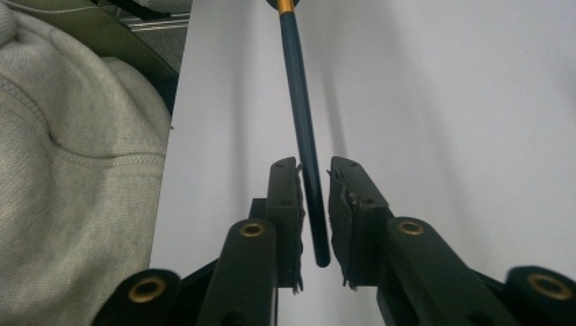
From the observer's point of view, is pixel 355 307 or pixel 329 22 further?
pixel 329 22

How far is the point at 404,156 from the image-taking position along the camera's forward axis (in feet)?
0.63

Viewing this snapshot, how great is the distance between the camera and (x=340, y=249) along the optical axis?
0.08 m

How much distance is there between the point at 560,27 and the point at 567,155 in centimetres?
11.9

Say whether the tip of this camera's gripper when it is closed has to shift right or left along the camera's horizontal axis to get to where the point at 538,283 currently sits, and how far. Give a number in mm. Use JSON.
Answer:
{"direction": "right", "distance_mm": 38}

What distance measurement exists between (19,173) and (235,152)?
0.13 metres

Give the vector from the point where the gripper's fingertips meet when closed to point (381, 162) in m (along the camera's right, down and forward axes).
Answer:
(0.052, -0.007, 0.079)

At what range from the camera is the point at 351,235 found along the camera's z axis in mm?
77

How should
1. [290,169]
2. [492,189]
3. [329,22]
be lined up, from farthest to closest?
[329,22], [492,189], [290,169]

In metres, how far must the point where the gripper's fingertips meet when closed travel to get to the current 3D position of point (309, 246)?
0.07

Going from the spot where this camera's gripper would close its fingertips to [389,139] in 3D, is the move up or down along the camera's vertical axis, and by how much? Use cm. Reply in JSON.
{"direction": "up", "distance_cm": 2.2}

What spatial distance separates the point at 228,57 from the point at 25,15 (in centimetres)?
19.8

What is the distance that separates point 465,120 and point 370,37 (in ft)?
0.33

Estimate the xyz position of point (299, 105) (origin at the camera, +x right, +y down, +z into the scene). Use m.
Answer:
(0.004, -0.019, 0.096)

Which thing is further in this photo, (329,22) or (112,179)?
(329,22)

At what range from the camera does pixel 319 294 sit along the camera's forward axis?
159 mm

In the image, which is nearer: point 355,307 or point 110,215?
point 355,307

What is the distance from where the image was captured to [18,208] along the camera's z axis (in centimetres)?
16.8

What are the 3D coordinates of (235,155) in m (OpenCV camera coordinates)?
(-0.035, -0.005, 0.201)

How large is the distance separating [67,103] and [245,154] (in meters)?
0.16

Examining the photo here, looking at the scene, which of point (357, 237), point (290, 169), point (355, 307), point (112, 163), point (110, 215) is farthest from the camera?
point (112, 163)

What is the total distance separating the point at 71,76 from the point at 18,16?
7.0cm

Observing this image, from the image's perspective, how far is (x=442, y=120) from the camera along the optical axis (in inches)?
7.96

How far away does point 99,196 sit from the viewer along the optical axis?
0.21m

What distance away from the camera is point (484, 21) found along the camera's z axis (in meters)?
0.24

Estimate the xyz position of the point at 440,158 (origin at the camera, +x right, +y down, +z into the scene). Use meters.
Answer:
(0.099, -0.003, 0.190)

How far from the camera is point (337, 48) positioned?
0.24 m
